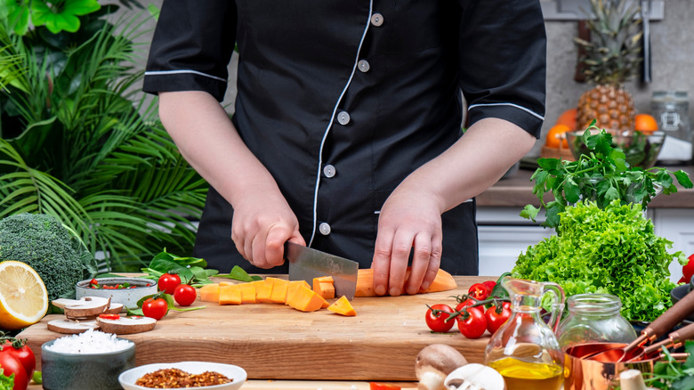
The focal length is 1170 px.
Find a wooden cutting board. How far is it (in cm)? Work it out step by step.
Pixel: (299, 337)
Edge pixels: (21, 337), (488, 337)
Size in pixels = 488 - 21 = 467 px
Actual size ~ 54.8 cm
Depth = focal length * actual size / size in pixels = 1170 * 54.8 / 467 = 137.3 cm
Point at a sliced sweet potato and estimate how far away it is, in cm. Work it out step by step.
Pixel: (435, 286)
Edge pixels: (357, 283), (455, 281)
Size in pixels = sqrt((455 - 357)**2 + (283 - 281)**2) = 98 px
Actual size ~ 13.1 cm
Depth = focal length * actual size / size in pixels = 1170 * 13.1 / 98 = 156.4 cm
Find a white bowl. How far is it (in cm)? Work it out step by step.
Pixel: (121, 293)
Edge pixels: (76, 289), (156, 290)
Size in pixels = sqrt((156 - 76)**2 + (290 - 289)**2) = 80 px
Actual size ~ 10.1 cm
Depth = focal length * actual size / size in pixels = 1170 * 10.1 / 80 = 147.7 cm
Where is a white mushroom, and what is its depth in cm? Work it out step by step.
Pixel: (126, 325)
Edge pixels: (99, 326), (156, 324)
Size in pixels = sqrt((156 - 99)**2 + (326 - 324)**2) = 57 px
Actual size ~ 6.7 cm
Depth = focal length * actual size / size in pixels = 1170 * 6.7 / 57 = 137.5 cm
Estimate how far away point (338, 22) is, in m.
1.699
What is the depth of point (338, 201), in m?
1.738
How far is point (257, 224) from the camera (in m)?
1.564
